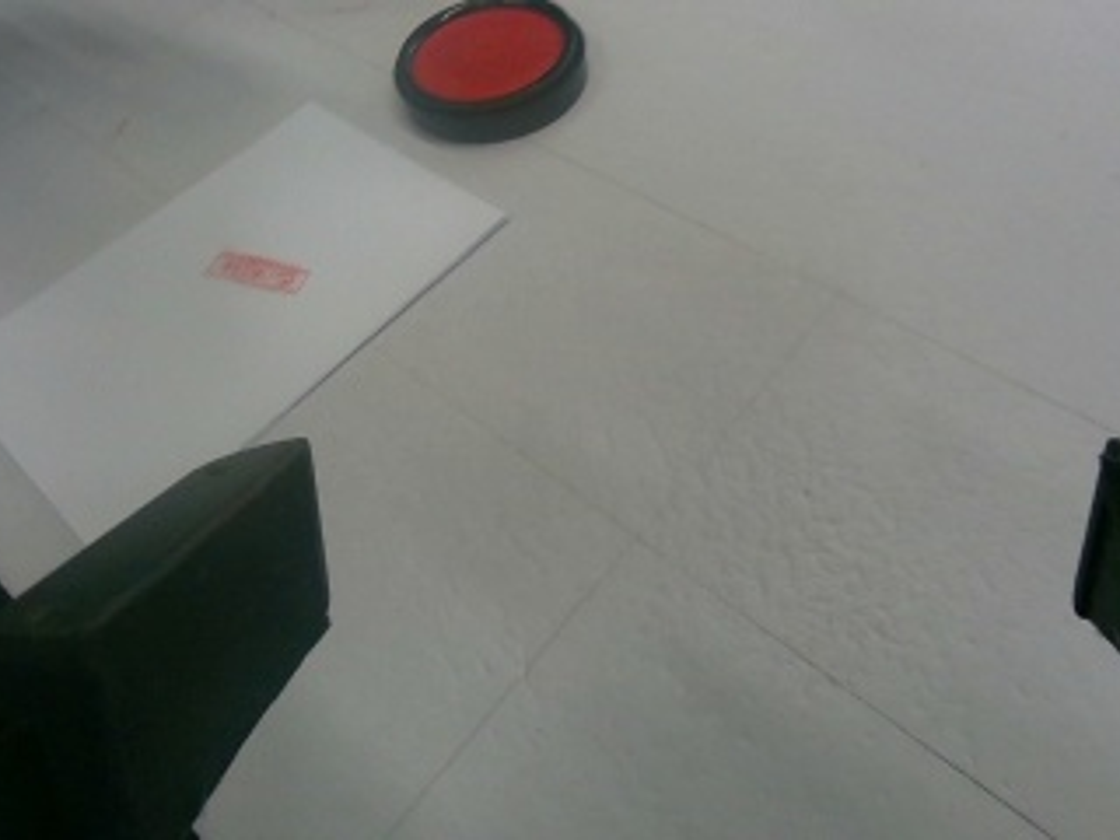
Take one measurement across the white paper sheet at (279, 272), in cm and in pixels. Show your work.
Actual span ≈ 14.7 cm
Endpoints: (16, 457), (423, 171)
Span in pixels = sqrt((423 - 16)^2 + (457 - 171)^2) = 497 px
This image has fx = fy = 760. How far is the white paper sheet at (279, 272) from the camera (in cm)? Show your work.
Distance = focal length * actual span / span in pixels = 760 * 14.7 / 497 = 22.5 cm
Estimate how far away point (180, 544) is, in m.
0.07
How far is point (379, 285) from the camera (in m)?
0.23
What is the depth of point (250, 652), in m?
0.07
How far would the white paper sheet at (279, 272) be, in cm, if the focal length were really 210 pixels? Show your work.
Distance = focal length * actual span / span in pixels = 210 * 14.7 / 497 = 6.2 cm
